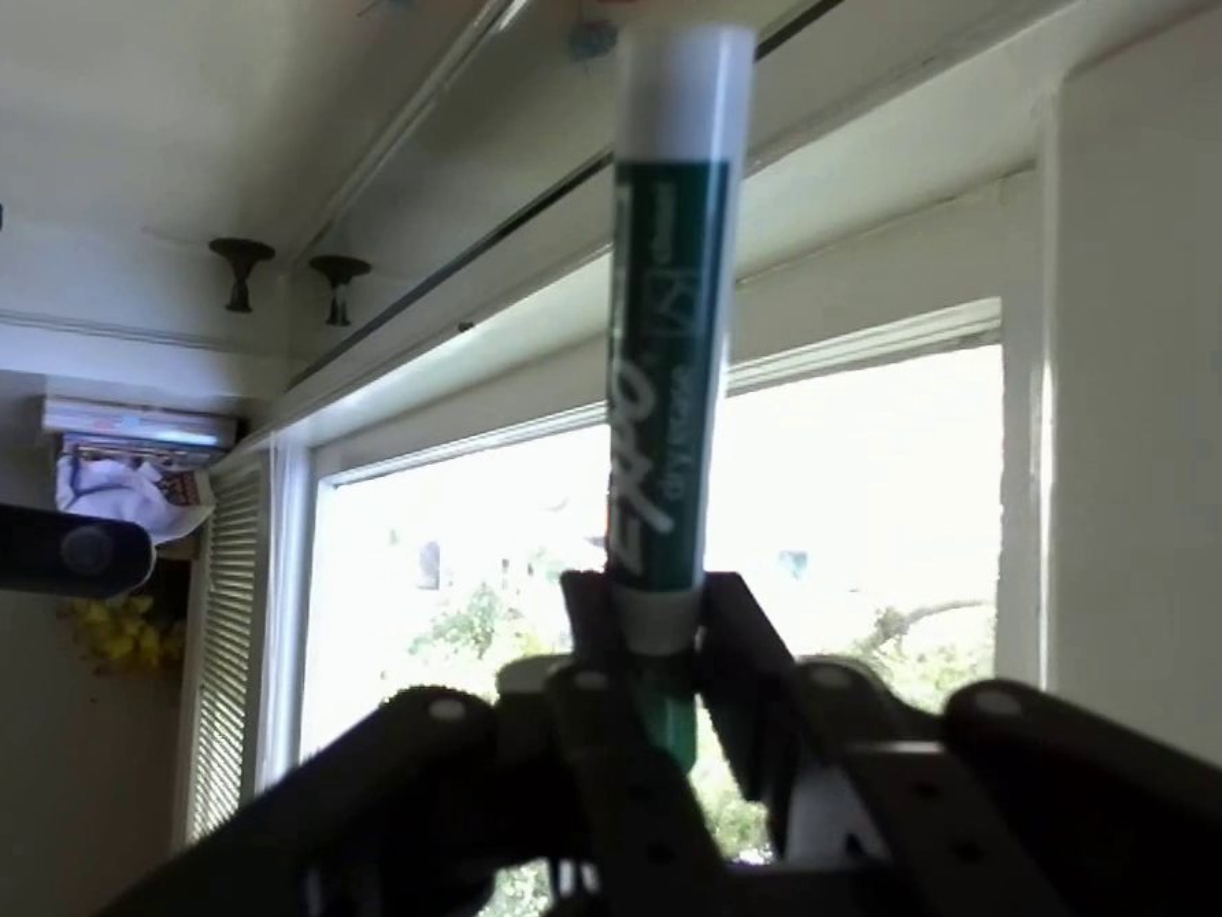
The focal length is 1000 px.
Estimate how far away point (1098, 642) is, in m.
0.299
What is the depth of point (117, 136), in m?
1.067
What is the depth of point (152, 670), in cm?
213.7
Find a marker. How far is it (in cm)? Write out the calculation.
Position in the image: (682, 63)
Endpoints: (608, 337), (727, 344)
Size in the image = √((727 - 608)² + (344 - 337)²) = 119 px
Actual size ≈ 1.6 cm
Distance = focal length · actual size / size in the image = 1000 · 1.6 / 119 = 13.4 cm
